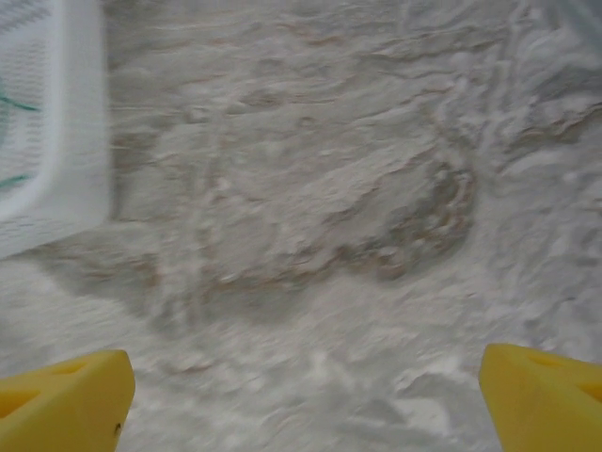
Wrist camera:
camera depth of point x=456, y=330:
9.3 in
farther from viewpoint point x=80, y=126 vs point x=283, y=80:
Point x=283, y=80
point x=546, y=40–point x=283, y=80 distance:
8.8 in
